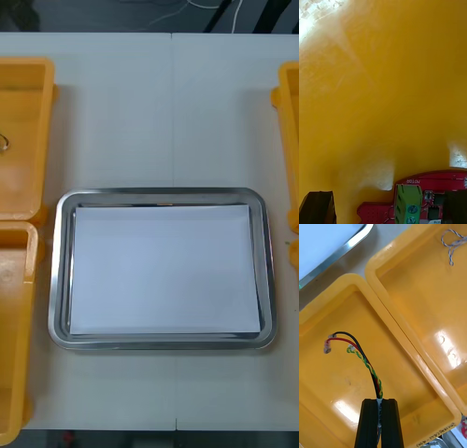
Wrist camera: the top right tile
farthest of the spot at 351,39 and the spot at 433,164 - The spot at 433,164
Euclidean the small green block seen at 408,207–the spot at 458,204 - 0.020 m
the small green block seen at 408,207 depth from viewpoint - 0.101 m
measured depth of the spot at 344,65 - 0.094 m
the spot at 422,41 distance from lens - 0.091 m
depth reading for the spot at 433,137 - 0.107 m
